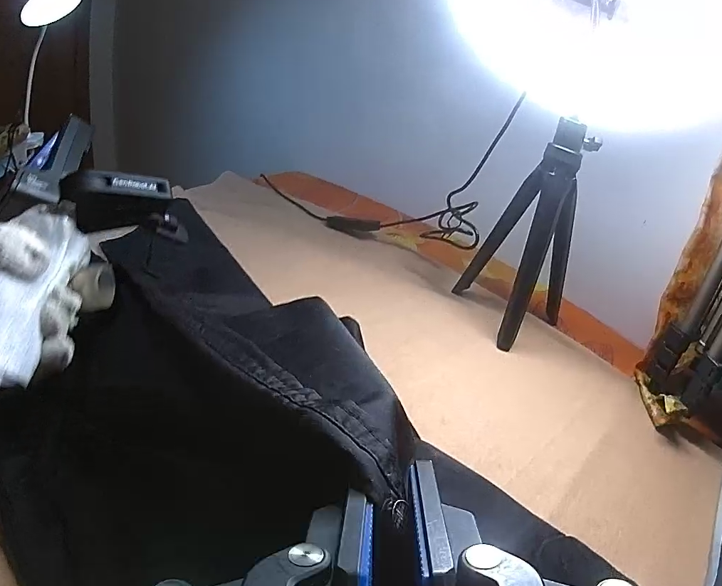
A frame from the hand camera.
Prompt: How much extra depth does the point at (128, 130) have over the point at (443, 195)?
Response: By about 752mm.

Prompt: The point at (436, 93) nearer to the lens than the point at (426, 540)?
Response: No

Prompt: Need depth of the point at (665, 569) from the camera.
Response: 190mm or so.

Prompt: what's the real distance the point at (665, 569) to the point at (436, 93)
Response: ~563mm

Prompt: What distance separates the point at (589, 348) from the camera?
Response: Looks like 393mm.

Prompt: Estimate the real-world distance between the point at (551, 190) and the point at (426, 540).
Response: roughly 346mm

